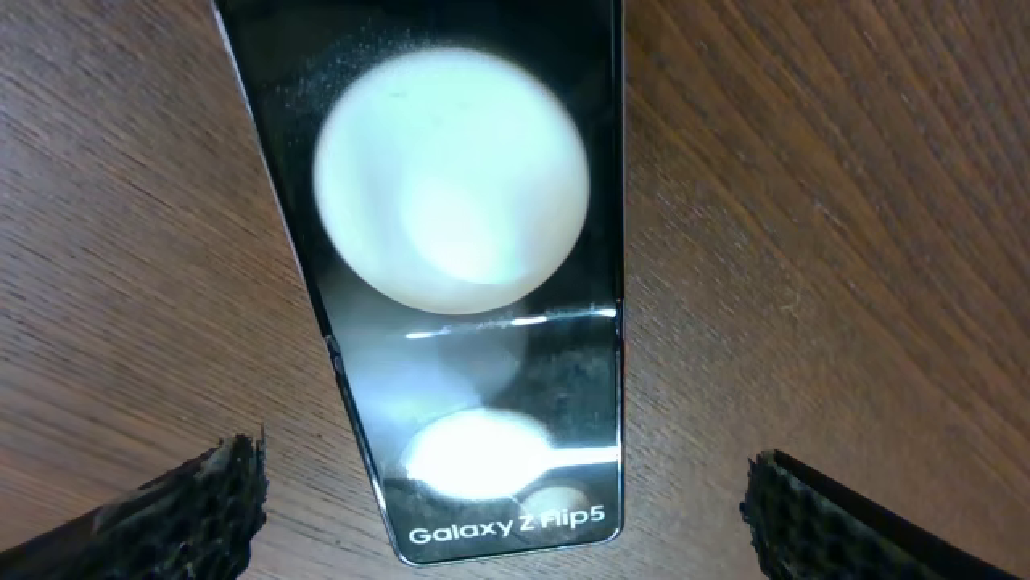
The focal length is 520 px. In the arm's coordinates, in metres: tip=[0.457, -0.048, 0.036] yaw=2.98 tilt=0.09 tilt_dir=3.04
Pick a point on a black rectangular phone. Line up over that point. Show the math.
Black rectangular phone: pixel (480, 385)
Going straight down, the gripper lands at: (498, 358)
Offset right in the picture ≈ -0.005 m
Offset up in the picture ≈ -0.008 m
Picture right, in the arm's axes = (cos(yaw), sin(yaw)) = (cos(2.98), sin(2.98)) = (-0.987, 0.161)
Picture up, in the arm's axes = (-sin(yaw), cos(yaw)) = (-0.161, -0.987)
Move = offset right × picture right + offset up × picture up = -0.005 × (-0.987, 0.161) + (-0.008) × (-0.161, -0.987) = (0.006, 0.007) m
Goal = tip + move = (0.457, -0.048) + (0.006, 0.007) = (0.463, -0.041) m
Length of the move = √(0.006² + 0.007²) = 0.009 m
Lined up to begin with (within 0.02 m)? 0.009 < 0.02, so yes
